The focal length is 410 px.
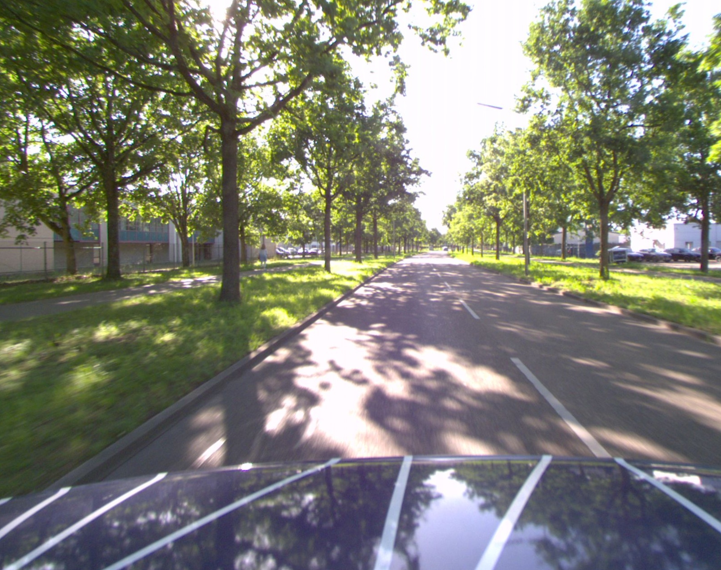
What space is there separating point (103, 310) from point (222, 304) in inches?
104

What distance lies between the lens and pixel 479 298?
42.3ft

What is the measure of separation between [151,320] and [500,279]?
52.9ft

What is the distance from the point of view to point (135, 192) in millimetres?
22415

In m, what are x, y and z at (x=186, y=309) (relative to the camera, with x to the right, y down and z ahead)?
(-4.40, 0.58, 11.43)

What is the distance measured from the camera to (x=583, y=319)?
908cm

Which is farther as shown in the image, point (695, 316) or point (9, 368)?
point (695, 316)

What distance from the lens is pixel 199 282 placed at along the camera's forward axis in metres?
18.8

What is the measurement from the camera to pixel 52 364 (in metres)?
6.53

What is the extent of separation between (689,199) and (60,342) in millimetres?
25870

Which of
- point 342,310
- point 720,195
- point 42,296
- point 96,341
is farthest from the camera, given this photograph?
point 720,195

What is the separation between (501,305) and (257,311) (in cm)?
653

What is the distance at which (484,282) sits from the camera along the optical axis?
1840 centimetres

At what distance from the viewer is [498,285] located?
17212 mm

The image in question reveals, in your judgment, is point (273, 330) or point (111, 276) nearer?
point (273, 330)

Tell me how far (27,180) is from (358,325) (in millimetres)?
18983

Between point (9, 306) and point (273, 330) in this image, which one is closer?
point (273, 330)

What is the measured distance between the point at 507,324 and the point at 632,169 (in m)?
9.86

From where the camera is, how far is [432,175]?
35.5 m

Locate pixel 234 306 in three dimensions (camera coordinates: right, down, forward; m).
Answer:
(-3.08, 0.51, 10.92)

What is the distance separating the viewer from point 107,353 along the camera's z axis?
715cm

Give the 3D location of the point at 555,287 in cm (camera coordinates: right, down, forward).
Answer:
(760, 8, 1504)

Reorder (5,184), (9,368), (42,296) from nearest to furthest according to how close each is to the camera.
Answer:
(9,368), (42,296), (5,184)
